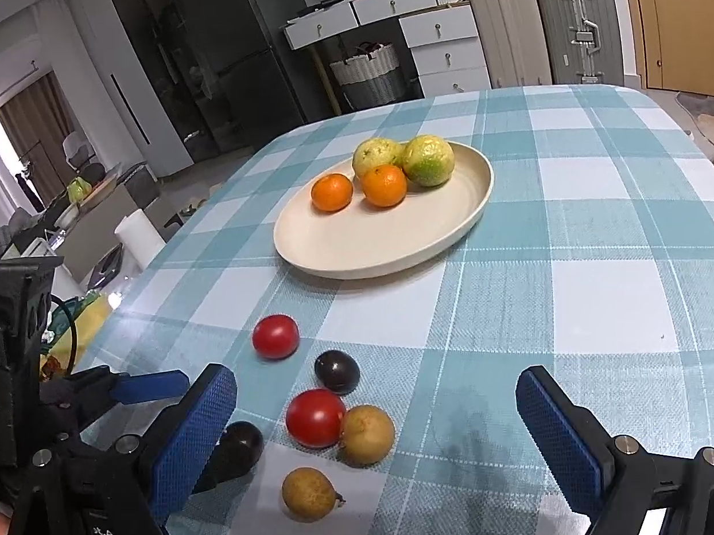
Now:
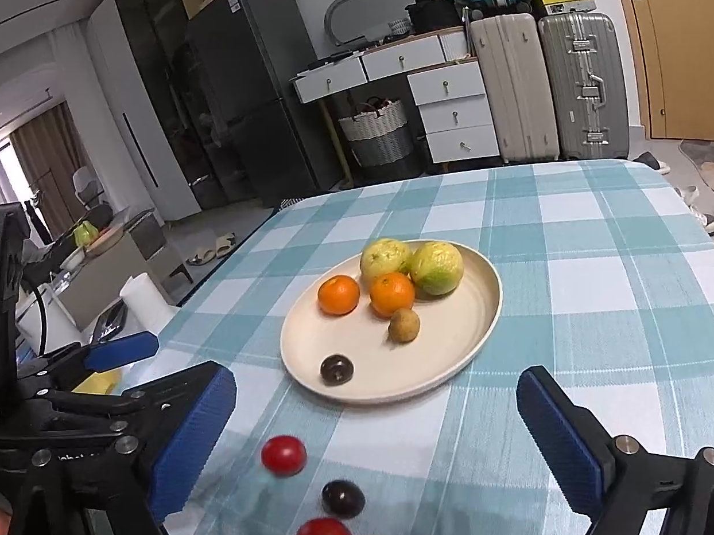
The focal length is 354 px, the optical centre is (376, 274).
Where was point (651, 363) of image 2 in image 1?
[648, 244]
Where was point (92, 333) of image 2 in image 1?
[88, 282]
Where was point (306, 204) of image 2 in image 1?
[298, 132]
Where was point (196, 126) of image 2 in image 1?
[186, 81]
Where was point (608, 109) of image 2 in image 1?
[602, 55]
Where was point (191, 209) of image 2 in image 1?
[183, 163]
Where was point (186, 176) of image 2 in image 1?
[177, 132]
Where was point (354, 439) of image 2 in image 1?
[349, 316]
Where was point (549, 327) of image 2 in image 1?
[542, 210]
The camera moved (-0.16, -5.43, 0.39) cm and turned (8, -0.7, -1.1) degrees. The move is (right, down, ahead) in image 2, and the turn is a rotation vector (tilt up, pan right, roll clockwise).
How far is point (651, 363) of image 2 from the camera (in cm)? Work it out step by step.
Same point in image 1: (648, 244)
Lens distortion: too large to triangulate
Depth by eye ≈ 18.7 cm
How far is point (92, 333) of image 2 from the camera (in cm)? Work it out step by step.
Same point in image 1: (88, 282)
Lens distortion: too large to triangulate
Depth by eye ≈ 75.6 cm
